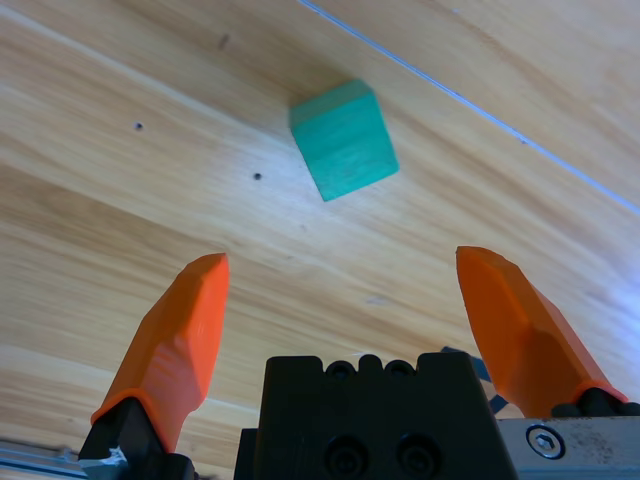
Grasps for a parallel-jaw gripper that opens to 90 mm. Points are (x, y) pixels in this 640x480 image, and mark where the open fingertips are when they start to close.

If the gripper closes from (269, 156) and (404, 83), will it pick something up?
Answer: Yes

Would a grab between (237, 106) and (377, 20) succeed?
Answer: No

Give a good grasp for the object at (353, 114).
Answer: [[284, 156], [396, 108]]

